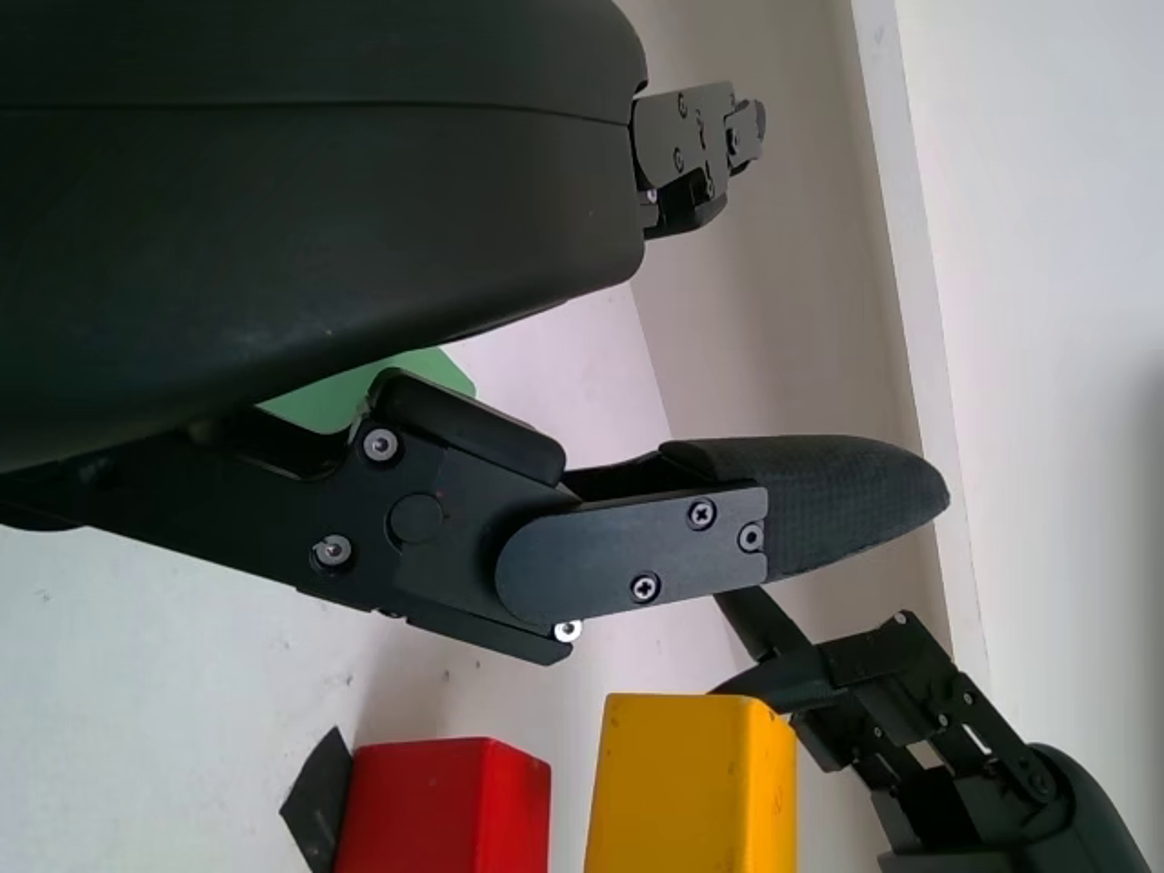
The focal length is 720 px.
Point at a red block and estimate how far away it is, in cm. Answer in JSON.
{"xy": [442, 804], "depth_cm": 19.6}
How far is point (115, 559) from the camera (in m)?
0.157
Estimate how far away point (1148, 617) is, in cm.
67.1
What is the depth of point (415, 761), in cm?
20.6
